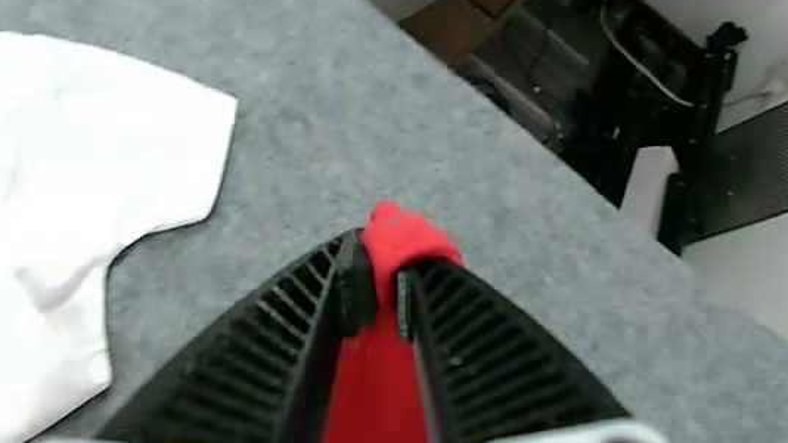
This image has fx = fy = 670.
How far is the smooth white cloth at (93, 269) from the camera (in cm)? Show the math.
True size ~ 19.1 cm
Endpoints: (93, 47), (93, 395)
Apparent size = 395 - 47 = 348 px
Depth = focal length * true size / apparent size = 670 * 19.1 / 348 = 36.8 cm
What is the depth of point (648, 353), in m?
0.455
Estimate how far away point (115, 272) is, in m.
0.341
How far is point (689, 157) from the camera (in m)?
1.377
